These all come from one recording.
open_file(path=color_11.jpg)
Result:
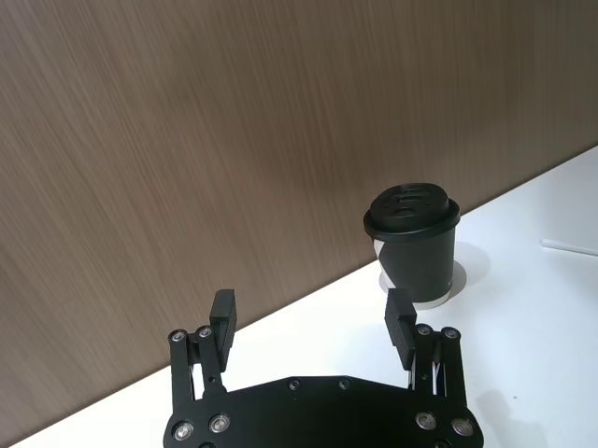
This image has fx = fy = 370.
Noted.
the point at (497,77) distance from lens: 18.7 inches.
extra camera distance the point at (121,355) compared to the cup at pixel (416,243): 1.9 inches.
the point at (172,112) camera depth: 12.8 inches.
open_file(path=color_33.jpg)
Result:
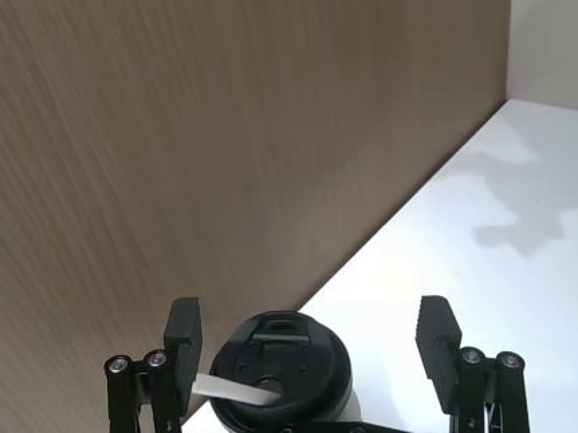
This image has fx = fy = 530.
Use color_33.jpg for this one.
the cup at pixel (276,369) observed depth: 12.4 inches.
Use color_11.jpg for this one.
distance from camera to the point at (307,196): 16.1 inches.
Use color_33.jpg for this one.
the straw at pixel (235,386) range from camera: 10.9 inches.
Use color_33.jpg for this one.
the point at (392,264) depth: 20.5 inches.
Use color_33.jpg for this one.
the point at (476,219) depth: 21.8 inches.
